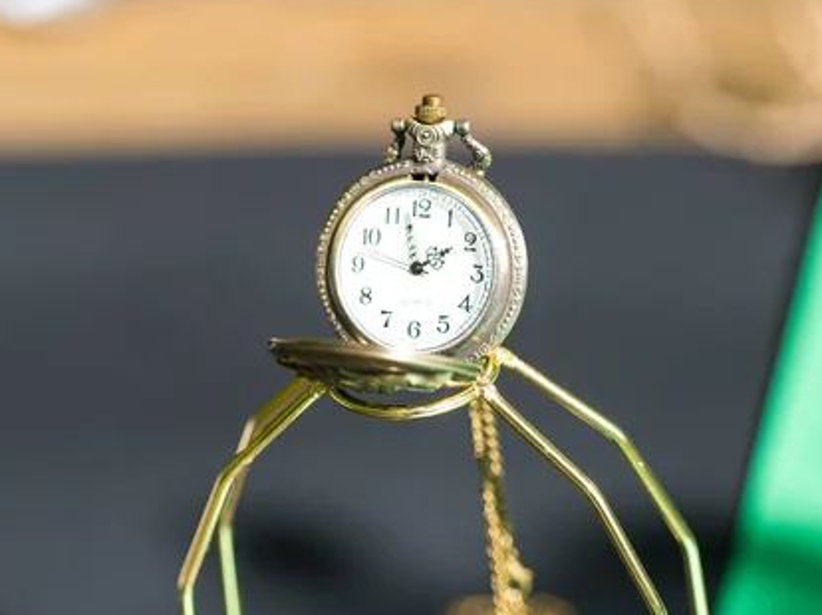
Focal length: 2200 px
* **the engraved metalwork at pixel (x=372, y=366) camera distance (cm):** 45.9
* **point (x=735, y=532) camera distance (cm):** 71.5
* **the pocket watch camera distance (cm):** 49.2
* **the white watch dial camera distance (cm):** 49.1
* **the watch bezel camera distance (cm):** 49.0
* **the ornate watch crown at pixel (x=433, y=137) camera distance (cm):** 49.4
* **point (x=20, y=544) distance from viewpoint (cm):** 72.4
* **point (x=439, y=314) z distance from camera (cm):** 49.2
